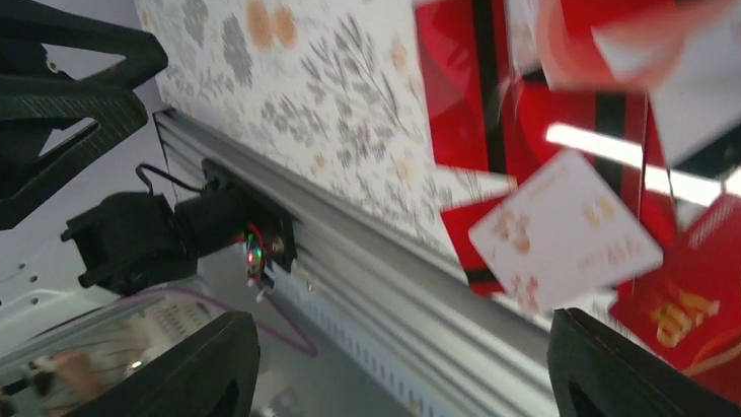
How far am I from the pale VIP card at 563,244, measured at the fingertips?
0.119 m.
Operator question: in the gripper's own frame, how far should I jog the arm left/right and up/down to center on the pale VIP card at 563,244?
Right: 0.068 m, down: 0.037 m.
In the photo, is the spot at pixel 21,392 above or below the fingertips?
Below.
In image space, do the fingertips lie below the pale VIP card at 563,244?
Yes.
